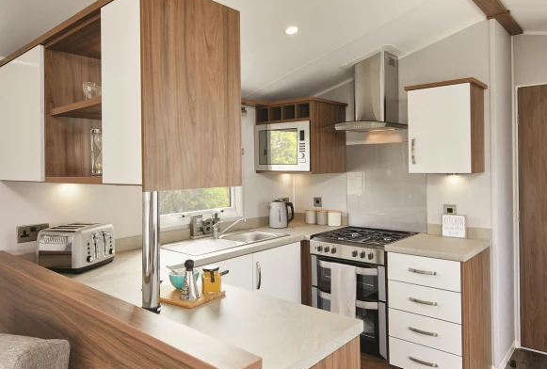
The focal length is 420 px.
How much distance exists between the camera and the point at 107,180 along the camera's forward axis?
1.44m

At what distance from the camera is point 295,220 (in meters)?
4.24

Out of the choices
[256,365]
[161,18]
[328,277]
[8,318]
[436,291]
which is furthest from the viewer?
[328,277]

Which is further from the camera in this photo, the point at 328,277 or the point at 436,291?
the point at 328,277

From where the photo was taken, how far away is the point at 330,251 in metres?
3.14

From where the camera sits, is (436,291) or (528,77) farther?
(528,77)

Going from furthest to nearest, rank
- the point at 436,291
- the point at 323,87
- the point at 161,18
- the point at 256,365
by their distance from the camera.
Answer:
the point at 323,87
the point at 436,291
the point at 161,18
the point at 256,365

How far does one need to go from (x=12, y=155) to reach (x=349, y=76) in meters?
2.78

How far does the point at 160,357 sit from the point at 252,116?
9.98 ft

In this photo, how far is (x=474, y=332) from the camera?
2.63 m

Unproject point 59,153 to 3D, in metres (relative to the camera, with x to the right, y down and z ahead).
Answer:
(-1.02, -0.15, 1.95)

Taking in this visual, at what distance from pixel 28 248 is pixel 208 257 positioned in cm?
101

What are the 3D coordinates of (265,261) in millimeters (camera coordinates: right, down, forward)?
(-56, 544, 2944)

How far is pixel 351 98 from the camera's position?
391cm

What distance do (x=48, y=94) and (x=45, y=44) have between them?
218 mm

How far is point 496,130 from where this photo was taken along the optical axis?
2966 millimetres

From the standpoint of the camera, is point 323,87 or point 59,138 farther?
point 323,87

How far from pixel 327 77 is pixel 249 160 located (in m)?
1.02

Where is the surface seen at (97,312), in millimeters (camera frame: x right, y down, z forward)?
(-556, 403, 1284)

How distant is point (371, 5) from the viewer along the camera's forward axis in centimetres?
253

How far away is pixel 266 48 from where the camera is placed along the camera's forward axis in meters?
2.81

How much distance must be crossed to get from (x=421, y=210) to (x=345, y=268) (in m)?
0.91

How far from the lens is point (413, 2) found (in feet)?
8.48
